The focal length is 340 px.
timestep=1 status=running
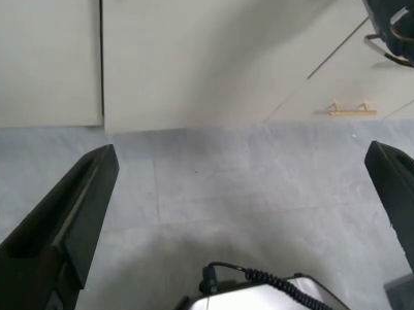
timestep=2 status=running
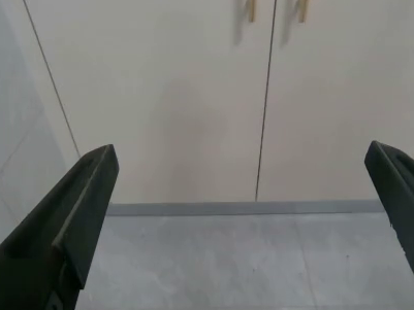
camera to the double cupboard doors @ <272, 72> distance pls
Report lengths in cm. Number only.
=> 61.5
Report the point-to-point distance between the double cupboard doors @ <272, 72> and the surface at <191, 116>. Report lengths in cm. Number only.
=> 17.8
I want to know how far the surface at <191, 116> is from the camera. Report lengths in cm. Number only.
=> 67.5
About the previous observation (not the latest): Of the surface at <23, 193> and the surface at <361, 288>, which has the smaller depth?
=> surface at <23, 193>
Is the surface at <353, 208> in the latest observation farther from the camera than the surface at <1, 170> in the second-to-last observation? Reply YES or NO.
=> YES
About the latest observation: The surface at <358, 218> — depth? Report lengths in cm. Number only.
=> 92.7
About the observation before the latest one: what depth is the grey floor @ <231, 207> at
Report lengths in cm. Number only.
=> 88.3
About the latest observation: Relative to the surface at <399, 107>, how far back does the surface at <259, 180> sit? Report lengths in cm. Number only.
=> 12.5
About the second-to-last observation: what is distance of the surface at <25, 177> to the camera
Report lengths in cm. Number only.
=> 77.3
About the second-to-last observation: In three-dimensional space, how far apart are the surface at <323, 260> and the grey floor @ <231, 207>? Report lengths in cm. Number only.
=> 29.5
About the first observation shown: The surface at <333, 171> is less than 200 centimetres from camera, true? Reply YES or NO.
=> YES
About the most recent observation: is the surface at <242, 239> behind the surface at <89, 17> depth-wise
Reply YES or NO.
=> YES
